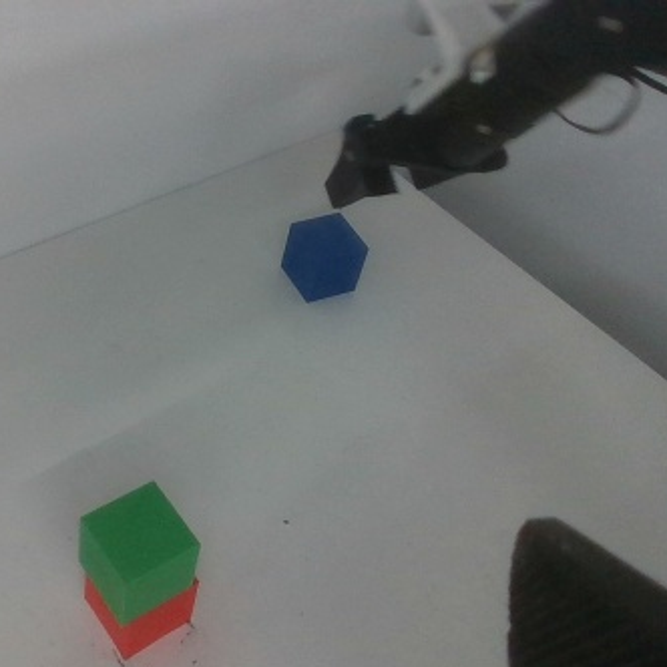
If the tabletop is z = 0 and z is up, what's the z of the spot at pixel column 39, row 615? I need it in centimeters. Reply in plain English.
It's 0.0 centimeters up.
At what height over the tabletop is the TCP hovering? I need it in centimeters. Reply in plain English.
The tips are 44.7 centimeters up.
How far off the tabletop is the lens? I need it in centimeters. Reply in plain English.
The camera is at 55.6 centimeters.
